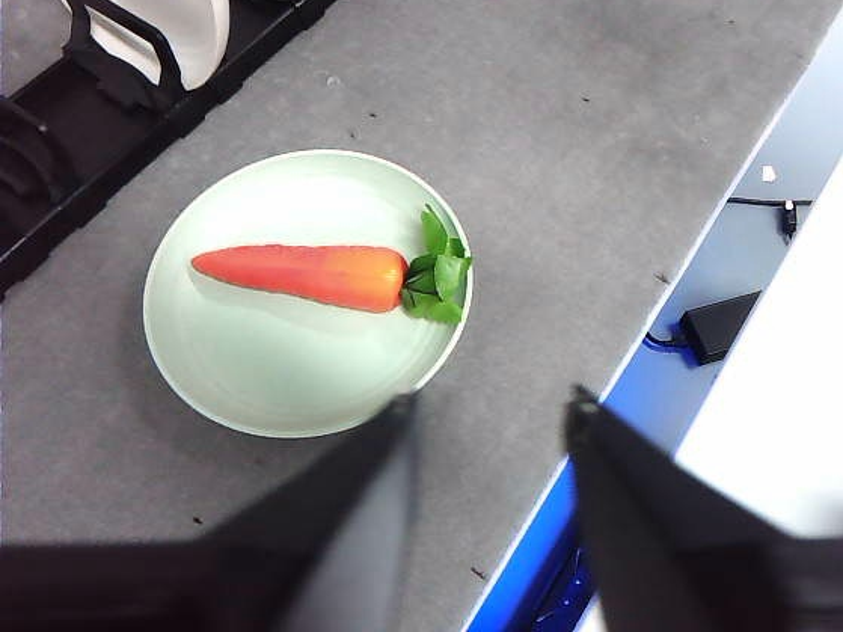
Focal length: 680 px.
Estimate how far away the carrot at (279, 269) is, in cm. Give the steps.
Actual span ≈ 13.7 cm
Edge pixels: (192, 262), (402, 281)
Span in the image = √((402 − 192)² + (281 − 262)²) = 211 px
Distance from the camera = focal length × actual span ÷ span in the image = 680 × 13.7 ÷ 211 = 44.2 cm
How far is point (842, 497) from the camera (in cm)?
39.7
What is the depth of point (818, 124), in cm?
152.0
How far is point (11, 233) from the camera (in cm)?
44.2
